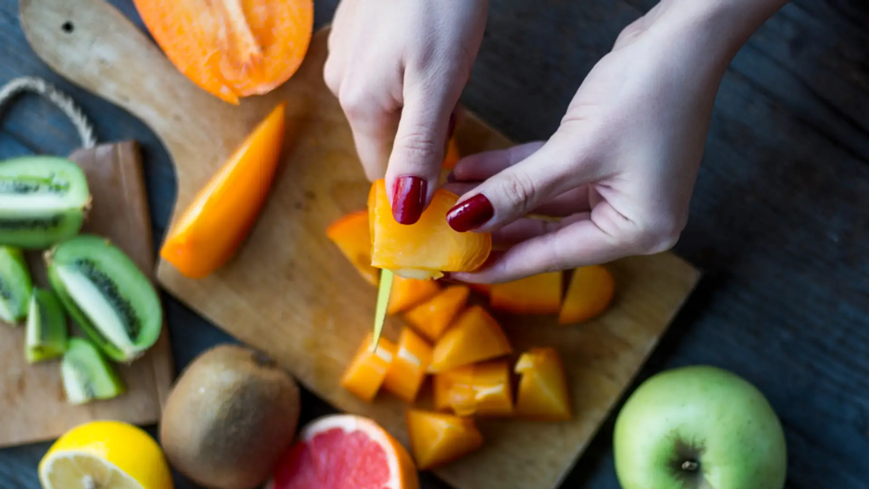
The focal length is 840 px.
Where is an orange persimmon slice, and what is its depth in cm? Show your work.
Location: (228, 203)
Endpoints: (181, 272), (285, 103)
Size in pixels = √((285 − 181)² + (272 − 103)²) = 198 px
True size ≈ 8.7 cm
Depth = focal length × true size / size in pixels = 840 × 8.7 / 198 = 36.9 cm
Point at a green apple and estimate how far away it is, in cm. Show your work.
Location: (699, 433)
Endpoints: (616, 428), (783, 438)
Size in pixels = √((783 − 616)² + (438 − 428)²) = 167 px
True size ≈ 7.0 cm
Depth = focal length × true size / size in pixels = 840 × 7.0 / 167 = 35.2 cm
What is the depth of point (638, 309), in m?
0.384
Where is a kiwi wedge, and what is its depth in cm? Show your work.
Location: (106, 295)
Endpoints: (63, 242), (148, 348)
Size in pixels = √((148 − 63)² + (348 − 242)²) = 136 px
True size ≈ 6.3 cm
Depth = focal length × true size / size in pixels = 840 × 6.3 / 136 = 38.9 cm
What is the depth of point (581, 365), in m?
0.387
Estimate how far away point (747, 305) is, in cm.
39.0
